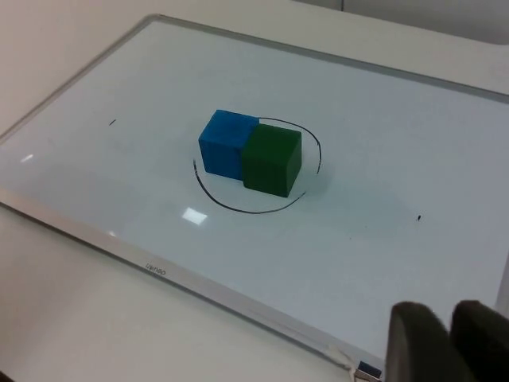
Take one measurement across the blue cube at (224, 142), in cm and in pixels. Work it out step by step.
Actual size ≈ 6.7 cm
Endpoints: (215, 173), (234, 113)
Size in pixels = √((234 - 215)² + (173 - 113)²) = 63 px
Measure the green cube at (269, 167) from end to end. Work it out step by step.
Actual size ≈ 6.7 cm
Endpoints: (264, 192), (278, 128)
Size in pixels = √((278 - 264)² + (192 - 128)²) = 66 px
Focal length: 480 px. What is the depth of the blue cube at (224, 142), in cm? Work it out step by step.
Depth = focal length · actual size / size in pixels = 480 · 6.7 / 63 = 51.0 cm
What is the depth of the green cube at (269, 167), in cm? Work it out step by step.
Depth = focal length · actual size / size in pixels = 480 · 6.7 / 66 = 48.7 cm
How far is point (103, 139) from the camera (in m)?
0.576
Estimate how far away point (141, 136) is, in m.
0.575
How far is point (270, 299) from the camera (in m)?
0.423
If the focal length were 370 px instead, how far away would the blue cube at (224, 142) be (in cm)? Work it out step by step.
Depth = focal length · actual size / size in pixels = 370 · 6.7 / 63 = 39.3 cm
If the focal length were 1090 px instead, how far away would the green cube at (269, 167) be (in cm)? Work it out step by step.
Depth = focal length · actual size / size in pixels = 1090 · 6.7 / 66 = 110.7 cm
